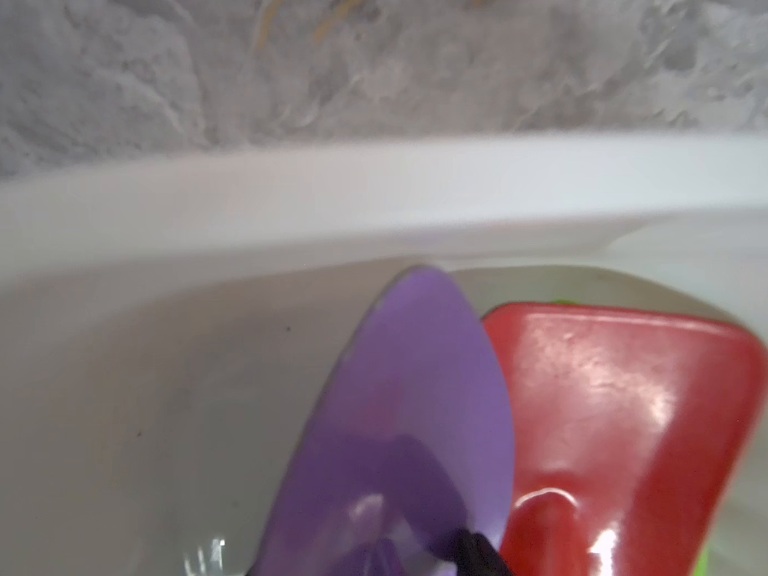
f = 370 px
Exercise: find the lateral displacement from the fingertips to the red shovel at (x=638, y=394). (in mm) Right by 63 mm.
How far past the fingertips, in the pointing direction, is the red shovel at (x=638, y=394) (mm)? ~11 mm.
